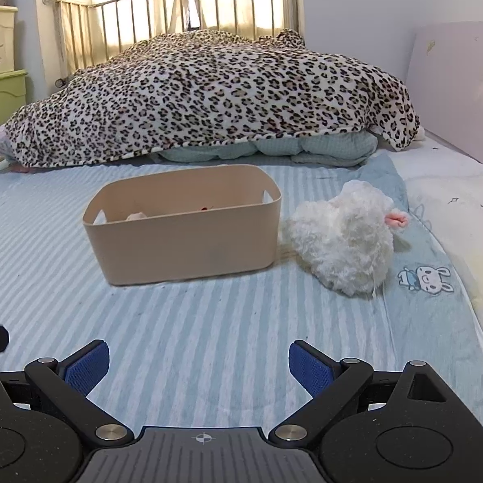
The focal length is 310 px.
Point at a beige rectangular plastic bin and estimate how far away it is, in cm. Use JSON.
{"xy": [185, 249], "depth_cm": 42.2}
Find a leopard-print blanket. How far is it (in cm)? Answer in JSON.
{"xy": [205, 98], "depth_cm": 76.6}
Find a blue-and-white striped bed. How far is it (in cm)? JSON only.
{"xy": [205, 322], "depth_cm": 39.7}
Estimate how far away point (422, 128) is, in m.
0.742
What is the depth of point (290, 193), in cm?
68.5
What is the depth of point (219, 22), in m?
1.540
